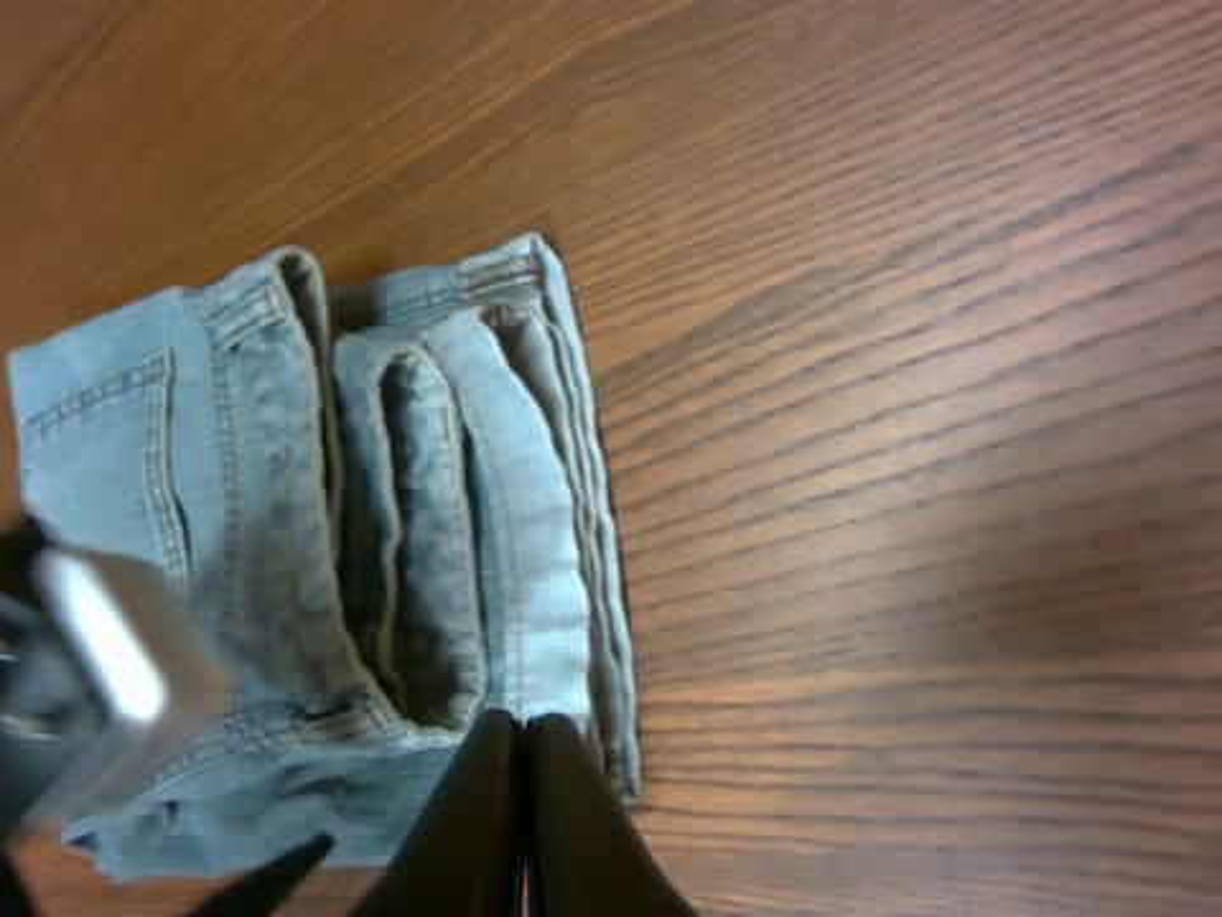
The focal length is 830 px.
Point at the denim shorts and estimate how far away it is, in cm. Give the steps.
Location: (316, 447)
Endpoints: (288, 249), (362, 864)
Apparent size = √((362 - 288)² + (864 - 249)²) = 619 px
Real size ≈ 23.7 cm
Distance = focal length × real size / apparent size = 830 × 23.7 / 619 = 31.8 cm
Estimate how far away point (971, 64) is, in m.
0.228
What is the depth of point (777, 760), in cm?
26.0
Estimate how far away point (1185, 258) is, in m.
0.205
